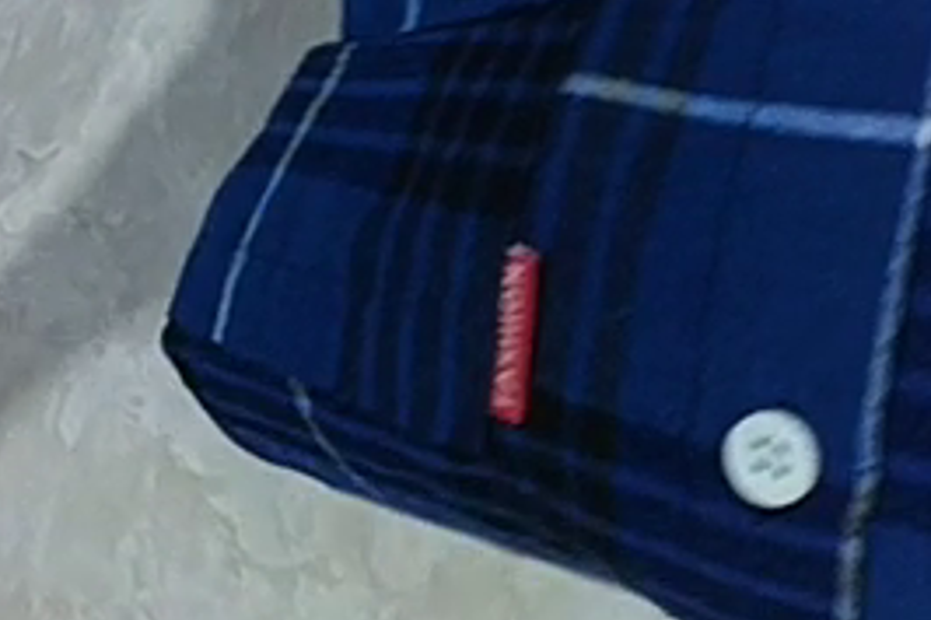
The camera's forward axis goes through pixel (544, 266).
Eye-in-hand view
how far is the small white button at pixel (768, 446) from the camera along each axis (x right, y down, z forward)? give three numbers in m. (0.029, 0.023, 0.151)
